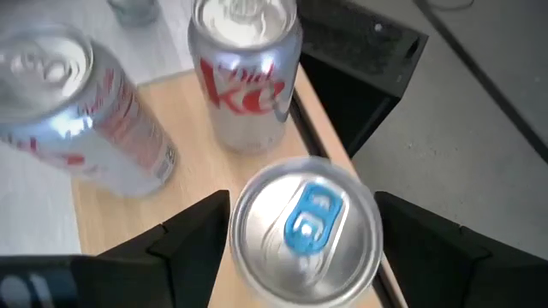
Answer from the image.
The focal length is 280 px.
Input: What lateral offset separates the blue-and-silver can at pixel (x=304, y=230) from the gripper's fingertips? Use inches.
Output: 0.1 in left
